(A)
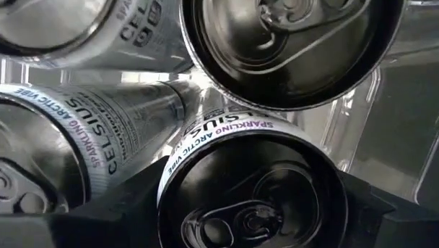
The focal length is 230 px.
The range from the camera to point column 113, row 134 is 0.086 meters.
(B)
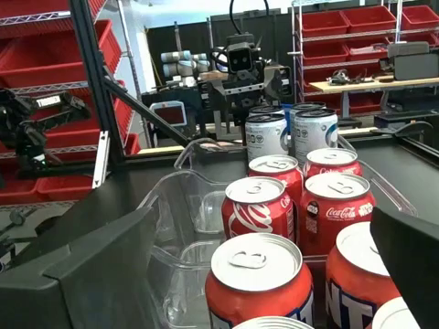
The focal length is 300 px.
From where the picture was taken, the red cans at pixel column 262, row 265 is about 0.168 meters away.
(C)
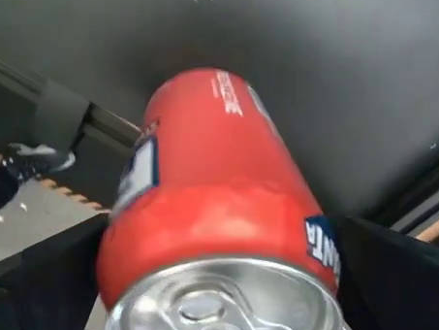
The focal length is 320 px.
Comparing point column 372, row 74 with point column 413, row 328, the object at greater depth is point column 372, row 74.
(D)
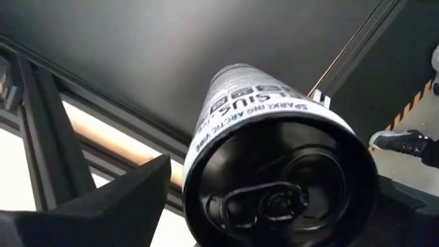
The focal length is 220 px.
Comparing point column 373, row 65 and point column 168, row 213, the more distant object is point column 168, row 213.
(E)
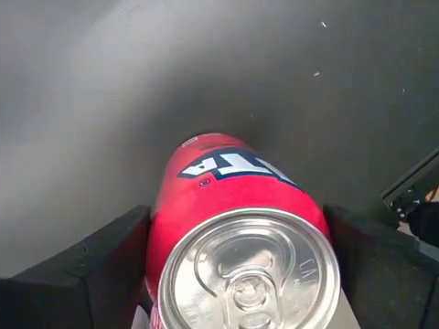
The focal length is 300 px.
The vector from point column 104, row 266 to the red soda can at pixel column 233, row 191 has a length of 0.038 meters.
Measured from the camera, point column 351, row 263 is 0.083 meters away.
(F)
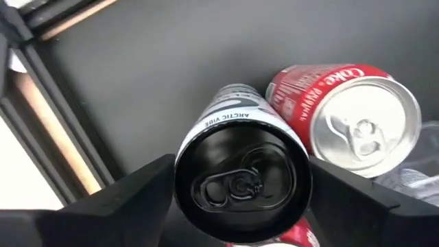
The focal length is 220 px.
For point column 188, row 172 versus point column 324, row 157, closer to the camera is point column 188, row 172.
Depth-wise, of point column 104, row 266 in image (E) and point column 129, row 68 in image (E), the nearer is point column 104, row 266 in image (E).
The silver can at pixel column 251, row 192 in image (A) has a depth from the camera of 0.066 meters.
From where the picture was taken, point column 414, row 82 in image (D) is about 0.215 meters away.
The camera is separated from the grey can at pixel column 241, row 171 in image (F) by 0.089 meters.
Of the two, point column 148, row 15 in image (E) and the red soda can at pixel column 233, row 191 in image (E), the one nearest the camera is the red soda can at pixel column 233, row 191 in image (E).
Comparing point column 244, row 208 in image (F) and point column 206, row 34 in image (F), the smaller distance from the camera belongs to point column 244, row 208 in image (F).
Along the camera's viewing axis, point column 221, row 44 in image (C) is 0.170 meters out.
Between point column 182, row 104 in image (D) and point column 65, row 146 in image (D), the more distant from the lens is point column 182, row 104 in image (D).
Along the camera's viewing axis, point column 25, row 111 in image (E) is 0.183 meters out.
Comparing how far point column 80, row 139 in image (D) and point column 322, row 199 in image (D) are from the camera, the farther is point column 80, row 139 in image (D).
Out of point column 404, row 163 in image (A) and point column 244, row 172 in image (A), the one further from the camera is point column 404, row 163 in image (A).
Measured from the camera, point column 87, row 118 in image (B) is 1.033 meters away.
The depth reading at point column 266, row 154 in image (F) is 0.090 meters.
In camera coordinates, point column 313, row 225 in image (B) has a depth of 0.247 meters.
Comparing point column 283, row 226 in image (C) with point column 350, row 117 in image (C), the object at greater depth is point column 350, row 117 in image (C).
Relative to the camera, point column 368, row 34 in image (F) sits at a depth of 0.216 meters.
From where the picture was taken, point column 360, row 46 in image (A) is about 0.064 meters away.
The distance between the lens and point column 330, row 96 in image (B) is 3.321 meters.
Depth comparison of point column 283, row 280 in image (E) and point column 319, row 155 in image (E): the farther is point column 319, row 155 in image (E).
